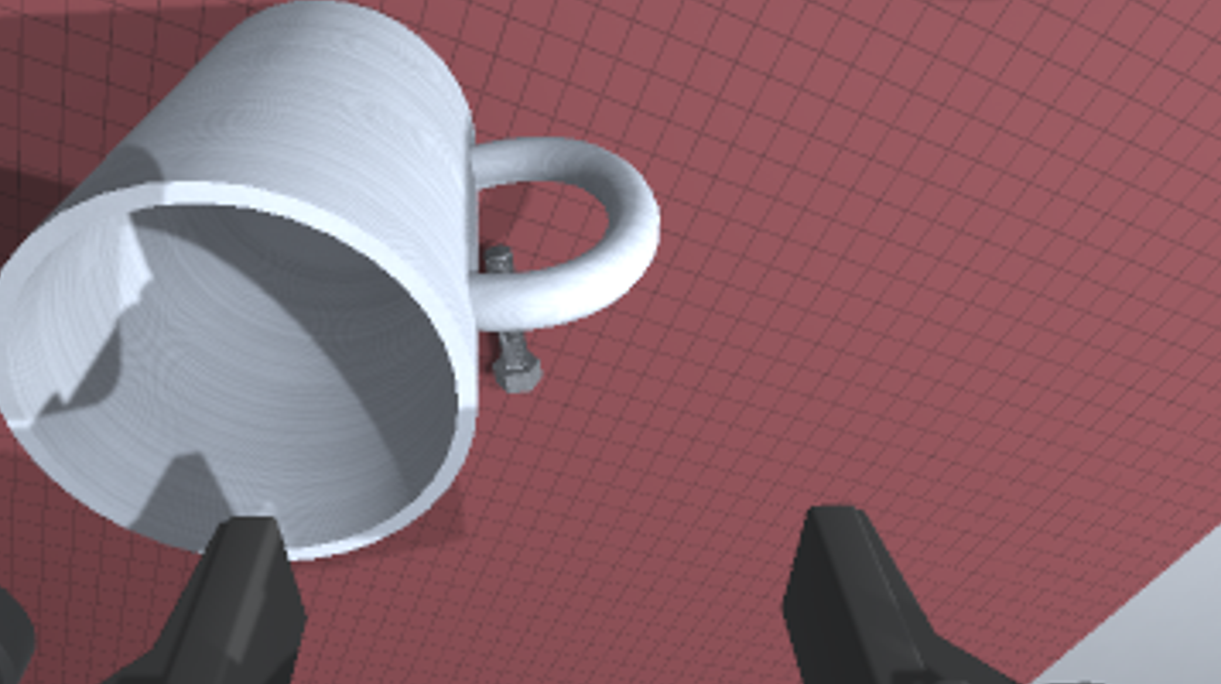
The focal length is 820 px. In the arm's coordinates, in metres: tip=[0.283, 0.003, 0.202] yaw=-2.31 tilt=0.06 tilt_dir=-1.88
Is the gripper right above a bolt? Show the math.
Bolt: pixel (514, 357)
Where the gripper would land: (510, 185)
Error right in the picture ≈ -0.001 m
Error up in the picture ≈ -0.051 m
Picture right, in the arm's axes = (cos(yaw), sin(yaw)) = (cos(-2.31), sin(-2.31)) = (-0.674, -0.739)
Picture up, in the arm's axes = (-sin(yaw), cos(yaw)) = (0.739, -0.674)
Move = error right * picture right + error up * picture up = -0.001 * (-0.674, -0.739) + (-0.051) * (0.739, -0.674) = (-0.037, 0.035) m
New position = tip + move = (0.283, 0.003) + (-0.037, 0.035) = (0.246, 0.038) m
Length of the move = sqrt((-0.037)^2 + 0.035^2) = 0.051 m
Lined up (within 0.02 m)? 0.051 >= 0.02, so no
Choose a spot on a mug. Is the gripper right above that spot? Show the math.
Mug: pixel (275, 316)
Where the gripper would land: (510, 185)
Error right in the picture ≈ -0.060 m
Error up in the picture ≈ -0.018 m
Picture right, in the arm's axes = (cos(yaw), sin(yaw)) = (cos(-2.31), sin(-2.31)) = (-0.674, -0.739)
Picture up, in the arm's axes = (-sin(yaw), cos(yaw)) = (0.739, -0.674)
Move = error right * picture right + error up * picture up = -0.060 * (-0.674, -0.739) + (-0.018) * (0.739, -0.674) = (0.027, 0.056) m
New position = tip + move = (0.283, 0.003) + (0.027, 0.056) = (0.310, 0.059) m
Length of the move = sqrt(0.027^2 + 0.056^2) = 0.062 m
Lined up (within 0.02 m)? 0.062 >= 0.02, so no
